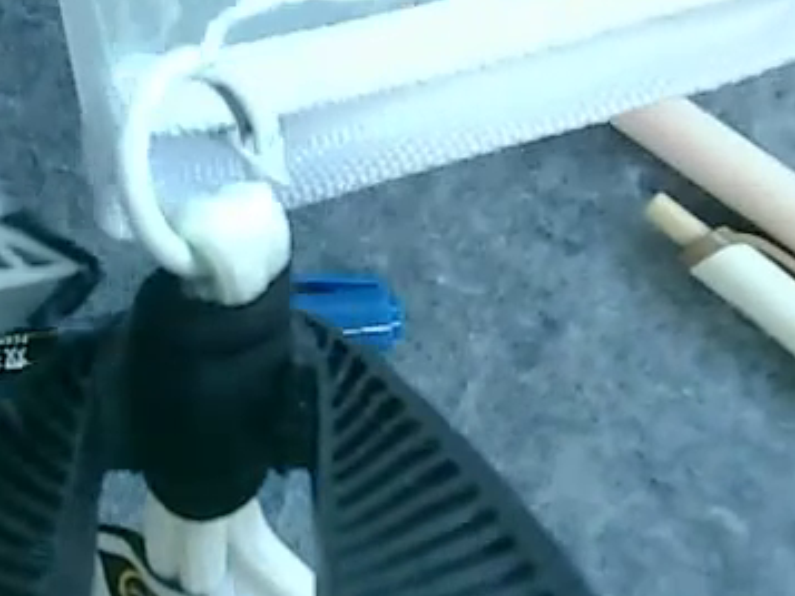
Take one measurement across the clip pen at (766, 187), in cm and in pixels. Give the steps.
True size ≈ 1.1 cm
Edges: (746, 217), (783, 164)
Size in the image = sqrt((783 - 746)^2 + (217 - 164)^2) = 65 px
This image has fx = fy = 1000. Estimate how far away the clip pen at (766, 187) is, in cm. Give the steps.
Depth = focal length * true size / size in the image = 1000 * 1.1 / 65 = 16.9 cm
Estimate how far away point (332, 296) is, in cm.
17.9
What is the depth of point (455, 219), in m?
0.190
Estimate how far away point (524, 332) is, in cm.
18.4
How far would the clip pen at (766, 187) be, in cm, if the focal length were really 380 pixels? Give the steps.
Depth = focal length * true size / size in the image = 380 * 1.1 / 65 = 6.4 cm
